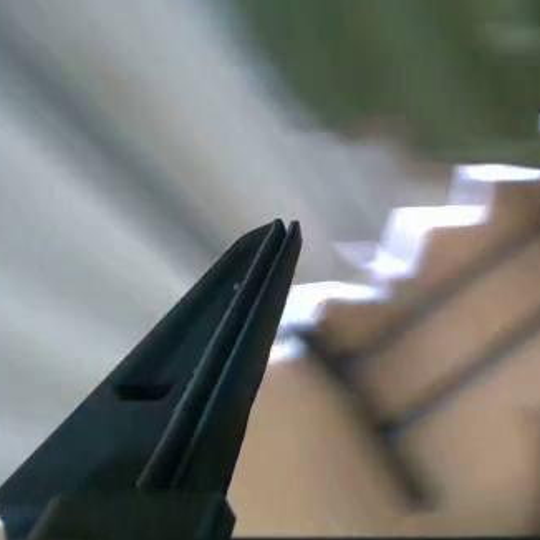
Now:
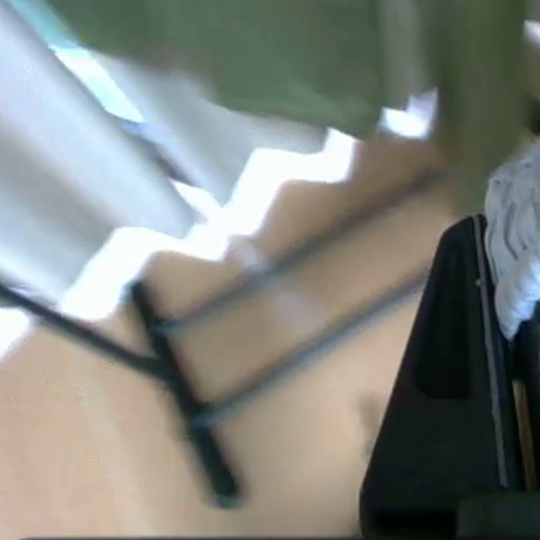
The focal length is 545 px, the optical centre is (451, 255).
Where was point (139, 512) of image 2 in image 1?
[342, 520]
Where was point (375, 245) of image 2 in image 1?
[517, 276]
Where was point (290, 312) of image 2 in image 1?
[450, 339]
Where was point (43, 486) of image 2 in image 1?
[259, 500]
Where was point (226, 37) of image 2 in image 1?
[437, 104]
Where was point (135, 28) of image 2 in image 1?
[352, 108]
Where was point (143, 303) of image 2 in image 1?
[323, 342]
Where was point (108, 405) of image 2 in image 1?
[303, 429]
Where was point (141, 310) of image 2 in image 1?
[322, 347]
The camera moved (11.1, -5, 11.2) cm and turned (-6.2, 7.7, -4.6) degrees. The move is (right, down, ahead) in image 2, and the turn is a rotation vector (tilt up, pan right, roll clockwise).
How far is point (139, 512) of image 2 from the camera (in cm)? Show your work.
Same point in image 1: (342, 520)
Lens distortion: small
With the camera's turn undone = (342, 520) rotated by (6.2, -7.7, 4.6) degrees = (251, 447)
Shift in x = 251 - 139 = 112 px
Pixels from centre = 251 - 451 = -200 px
Depth = (focal length * move right - pixels from centre * move ahead) / shift = (545 * 11.1 - (-200) * 11.2) / 112 = (6049.5 - (-2240)) / 112 = 8289.5 / 112 = 74.0 cm
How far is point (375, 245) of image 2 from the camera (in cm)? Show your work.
Same point in image 1: (517, 276)
Lens distortion: small
With the camera's turn undone = (517, 276) rotated by (6.2, -7.7, 4.6) degrees = (444, 219)
Shift in x = 444 - 375 = 69 px
Pixels from centre = 444 - 451 = -7 px
Depth = (focal length * move right - pixels from centre * move ahead) / shift = (545 * 11.1 - (-7) * 11.2) / 69 = (6049.5 - (-78.4)) / 69 = 6127.9 / 69 = 88.8 cm
